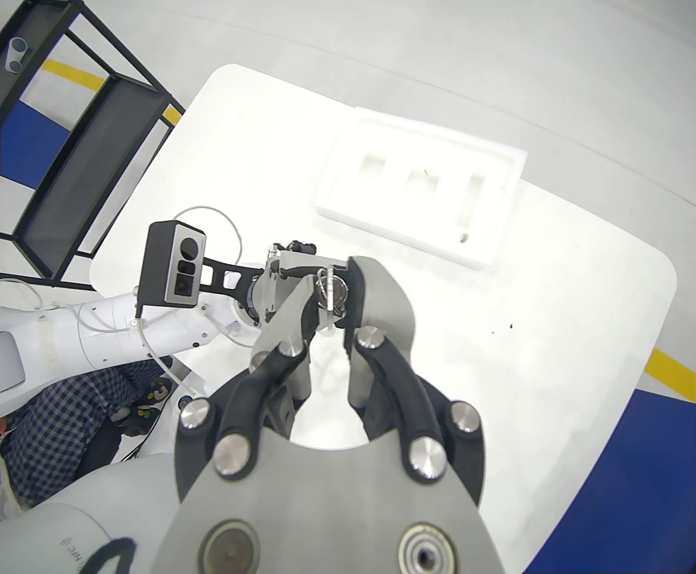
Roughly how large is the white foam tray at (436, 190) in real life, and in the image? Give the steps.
True size ≈ 31.4 cm
Edge pixels: (332, 155), (509, 212)
Size in pixels = √((509 − 332)² + (212 − 155)²) = 186 px
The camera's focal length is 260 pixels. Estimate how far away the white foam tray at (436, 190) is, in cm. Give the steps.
Depth = focal length × true size ÷ size in pixels = 260 × 31.4 ÷ 186 = 43.9 cm
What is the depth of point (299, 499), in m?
0.052
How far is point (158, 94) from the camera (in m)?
0.849
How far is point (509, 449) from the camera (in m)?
0.379
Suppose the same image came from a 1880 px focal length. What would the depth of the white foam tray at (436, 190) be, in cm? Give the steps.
Depth = focal length × true size ÷ size in pixels = 1880 × 31.4 ÷ 186 = 317.4 cm
